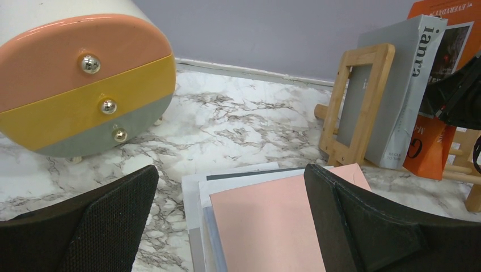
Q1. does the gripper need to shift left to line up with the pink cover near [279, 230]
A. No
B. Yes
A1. A. No

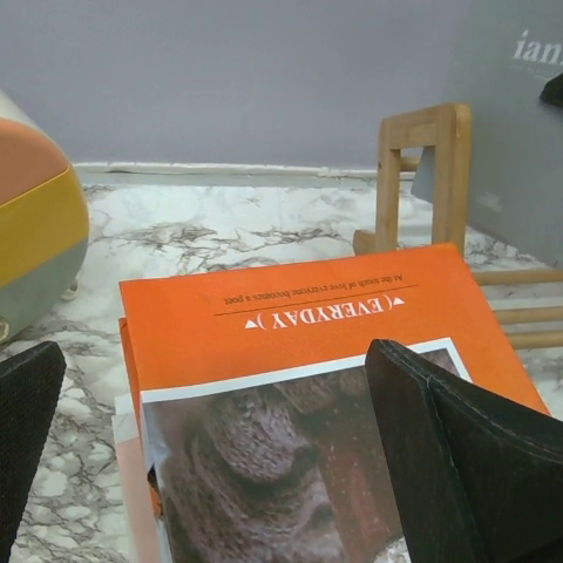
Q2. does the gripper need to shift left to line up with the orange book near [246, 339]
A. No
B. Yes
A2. A. No

